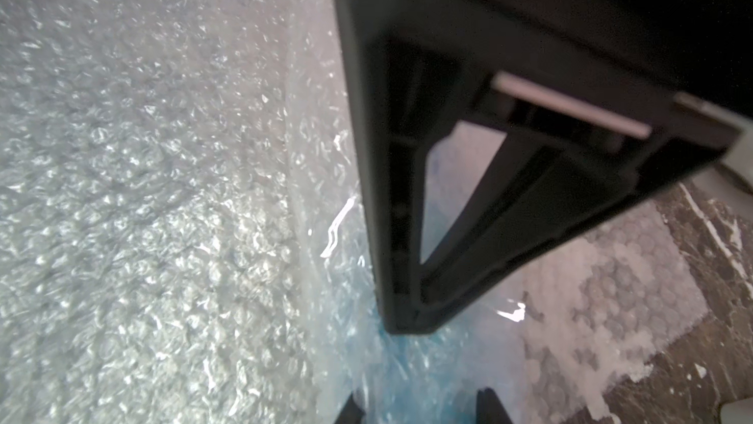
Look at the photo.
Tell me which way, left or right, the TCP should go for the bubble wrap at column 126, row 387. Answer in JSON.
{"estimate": "left"}

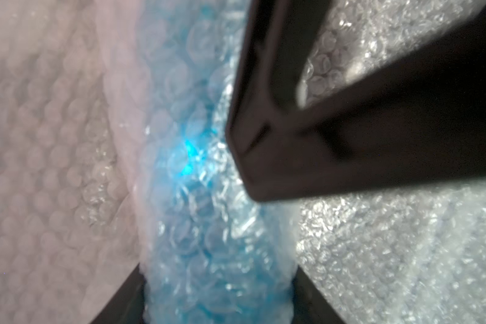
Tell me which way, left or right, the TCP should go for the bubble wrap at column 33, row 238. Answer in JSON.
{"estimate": "left"}

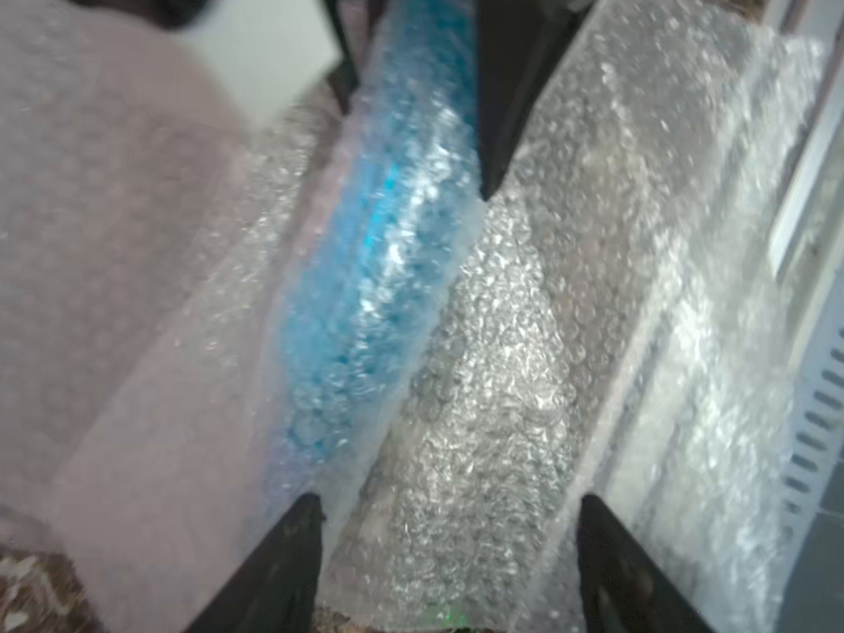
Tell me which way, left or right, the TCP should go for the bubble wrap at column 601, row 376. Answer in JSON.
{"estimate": "right"}

